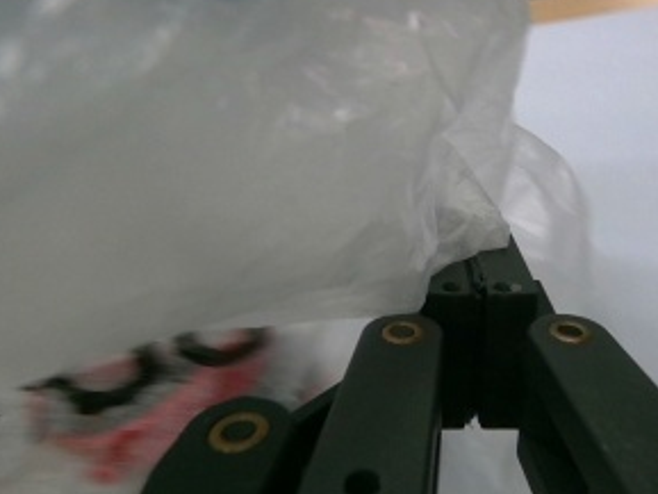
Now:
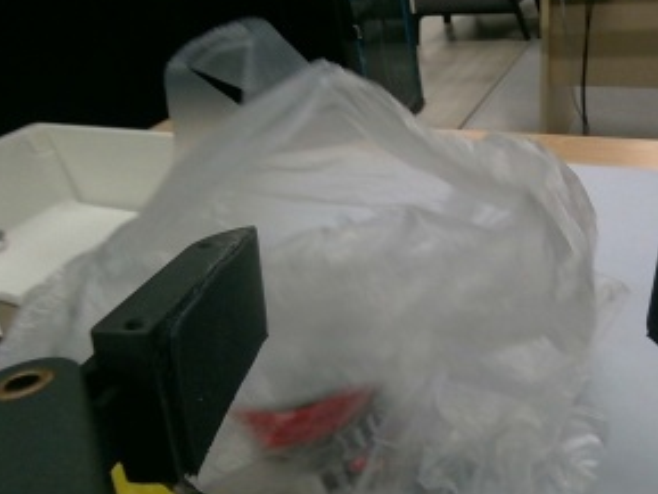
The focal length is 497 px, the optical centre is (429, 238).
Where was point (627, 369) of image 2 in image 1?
[635, 259]
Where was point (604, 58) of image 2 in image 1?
out of view
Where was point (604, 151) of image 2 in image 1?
[581, 2]
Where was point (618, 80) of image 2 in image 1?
out of view
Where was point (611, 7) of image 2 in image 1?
out of view
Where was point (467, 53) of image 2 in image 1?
out of view
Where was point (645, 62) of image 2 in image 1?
out of view
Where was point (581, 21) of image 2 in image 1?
out of view
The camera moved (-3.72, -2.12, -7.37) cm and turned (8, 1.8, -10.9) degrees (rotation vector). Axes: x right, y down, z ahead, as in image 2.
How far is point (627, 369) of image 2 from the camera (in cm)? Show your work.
Same point in image 1: (635, 259)
Lens distortion: small
Without the rotation = (635, 259) rotated by (-8, -1.8, 10.9) degrees = (607, 366)
Shift in x = 607 - 627 = -20 px
Pixels from centre = 607 - 429 = 178 px
Depth = (focal length * move right - pixels from centre * move ahead) / shift = (497 * (-3.72) - 178 * (-7.37)) / (-20) = (-1848.84 - (-1311.86)) / (-20) = -536.98 / (-20) = 26.8 cm
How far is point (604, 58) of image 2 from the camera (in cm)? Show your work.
Same point in image 1: out of view, so can't triangulate
Depth by eye: about 144.0 cm
